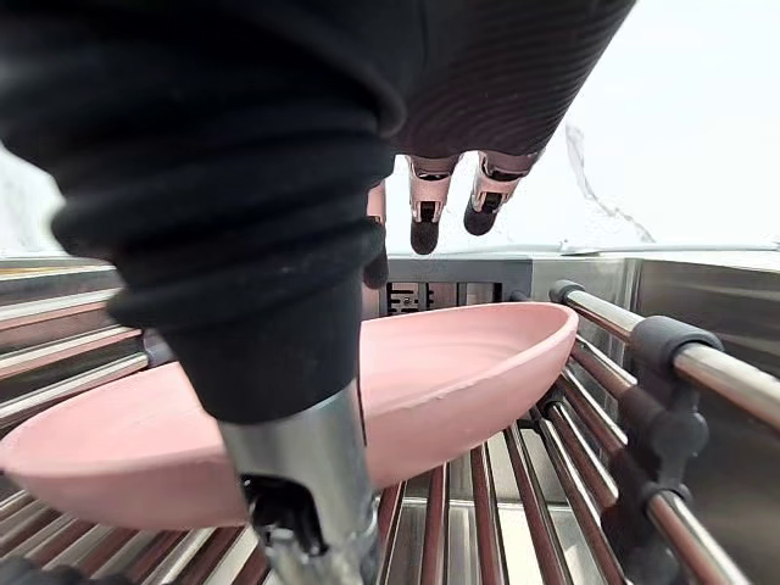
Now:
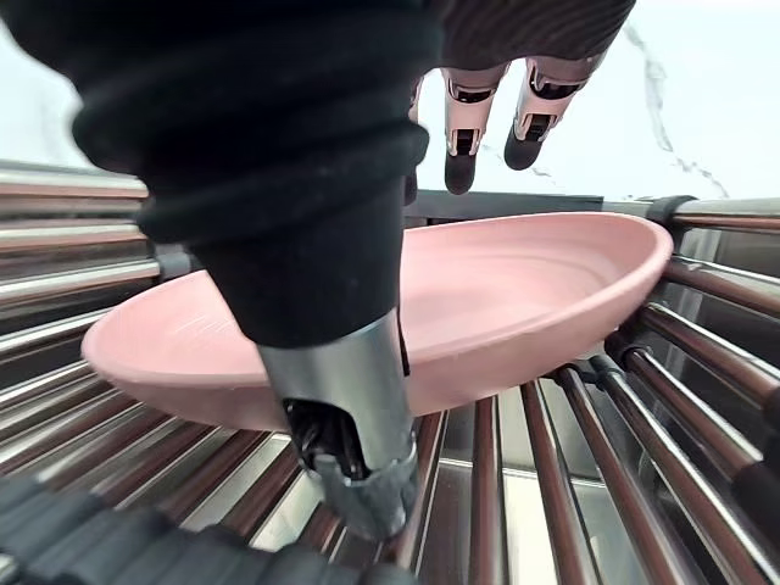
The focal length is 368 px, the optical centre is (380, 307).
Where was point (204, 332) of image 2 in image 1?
hidden
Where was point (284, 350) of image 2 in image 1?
on the gripper
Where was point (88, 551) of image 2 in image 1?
out of view
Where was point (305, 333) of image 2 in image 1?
on the gripper
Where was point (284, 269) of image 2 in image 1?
on the gripper
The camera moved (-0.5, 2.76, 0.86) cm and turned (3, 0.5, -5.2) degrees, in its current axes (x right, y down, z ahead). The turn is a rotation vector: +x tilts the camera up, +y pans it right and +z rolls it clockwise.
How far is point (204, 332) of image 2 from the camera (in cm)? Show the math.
Match in image 1: hidden, so can't triangulate
Estimated depth: about 18.5 cm
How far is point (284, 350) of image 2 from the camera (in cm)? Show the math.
Match in image 1: it moves with the camera, so can't triangulate
Estimated depth: about 6.0 cm
